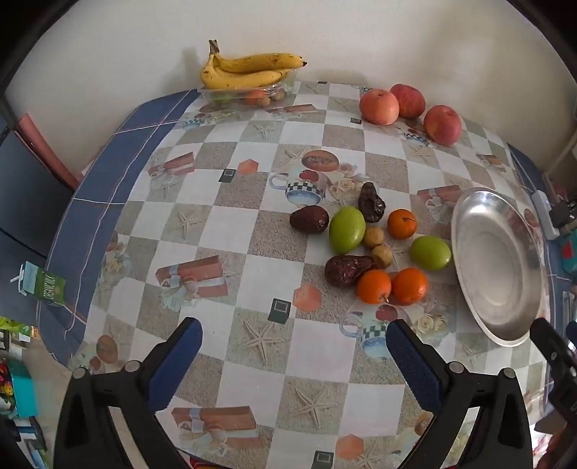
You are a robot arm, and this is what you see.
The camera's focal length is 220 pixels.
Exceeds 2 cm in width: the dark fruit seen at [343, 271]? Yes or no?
yes

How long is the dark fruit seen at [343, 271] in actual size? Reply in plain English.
4.5 cm, roughly.

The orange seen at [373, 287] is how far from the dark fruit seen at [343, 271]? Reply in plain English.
I'd say 3.5 cm.

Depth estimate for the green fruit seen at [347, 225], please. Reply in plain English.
Its depth is about 23.1 cm.

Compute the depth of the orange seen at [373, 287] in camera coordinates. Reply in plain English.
Roughly 20.7 cm.

